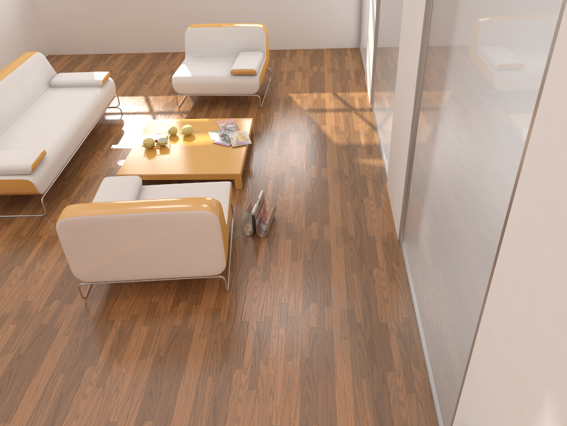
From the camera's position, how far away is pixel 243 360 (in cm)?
276

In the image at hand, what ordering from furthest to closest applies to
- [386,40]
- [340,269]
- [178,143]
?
1. [178,143]
2. [386,40]
3. [340,269]

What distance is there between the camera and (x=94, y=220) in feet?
9.14

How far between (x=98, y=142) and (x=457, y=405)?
4019 mm

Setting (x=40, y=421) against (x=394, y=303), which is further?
(x=394, y=303)

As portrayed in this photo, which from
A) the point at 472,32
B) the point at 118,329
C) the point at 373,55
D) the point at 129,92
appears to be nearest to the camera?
the point at 472,32

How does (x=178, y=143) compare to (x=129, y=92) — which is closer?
(x=178, y=143)

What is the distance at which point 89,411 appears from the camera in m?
2.55

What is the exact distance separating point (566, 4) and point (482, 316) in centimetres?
101

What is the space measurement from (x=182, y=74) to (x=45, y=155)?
1.85m

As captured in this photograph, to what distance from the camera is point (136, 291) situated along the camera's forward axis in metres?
3.23

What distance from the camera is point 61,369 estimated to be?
2.76 metres

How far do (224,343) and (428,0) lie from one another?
6.91ft

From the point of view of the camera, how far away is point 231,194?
356 centimetres

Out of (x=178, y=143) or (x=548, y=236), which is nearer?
(x=548, y=236)

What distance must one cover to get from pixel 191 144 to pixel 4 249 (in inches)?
66.2

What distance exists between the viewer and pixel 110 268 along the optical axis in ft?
9.81

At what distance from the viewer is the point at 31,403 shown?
2.60 metres

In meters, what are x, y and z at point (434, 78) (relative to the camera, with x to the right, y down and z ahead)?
(0.74, -0.66, 2.50)

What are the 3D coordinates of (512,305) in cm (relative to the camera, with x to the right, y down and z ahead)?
(65, 26, 146)

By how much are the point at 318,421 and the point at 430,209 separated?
118cm

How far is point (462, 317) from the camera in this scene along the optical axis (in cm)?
203

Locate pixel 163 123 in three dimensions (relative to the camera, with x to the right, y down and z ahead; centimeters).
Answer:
(-113, -85, 482)
